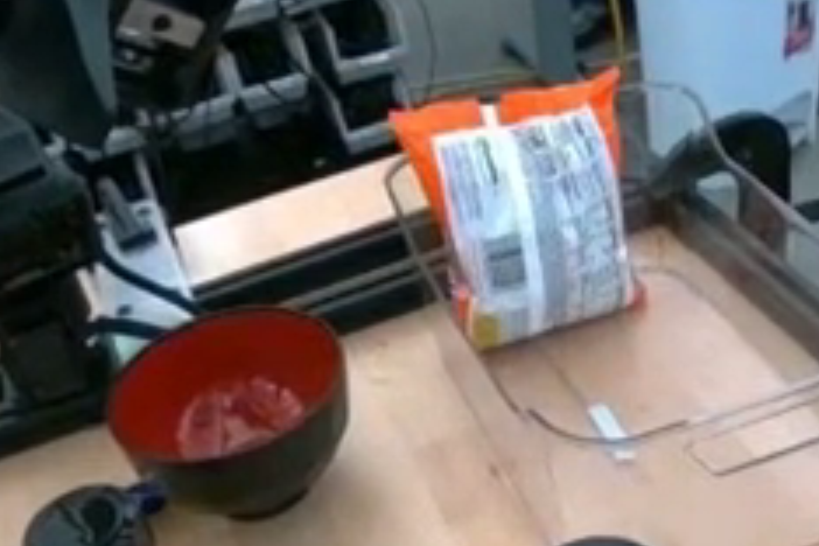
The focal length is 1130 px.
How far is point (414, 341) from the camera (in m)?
0.64
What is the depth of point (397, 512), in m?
0.54
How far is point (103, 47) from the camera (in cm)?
27.1
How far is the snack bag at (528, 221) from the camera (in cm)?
57.2
